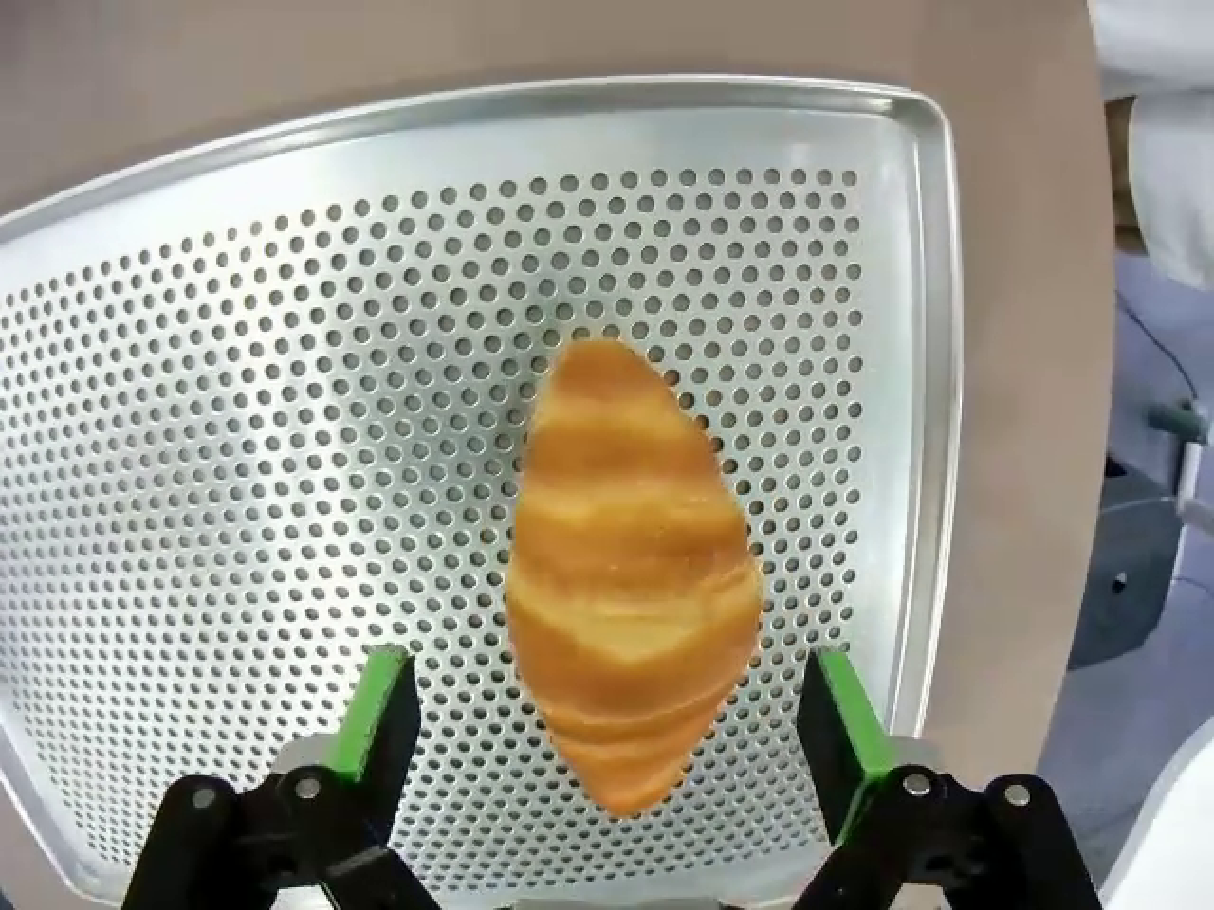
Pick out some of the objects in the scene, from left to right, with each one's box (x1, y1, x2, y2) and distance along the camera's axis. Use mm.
- perforated metal tray: [0, 76, 960, 908], 185 mm
- golden brown croissant: [506, 339, 763, 815], 158 mm

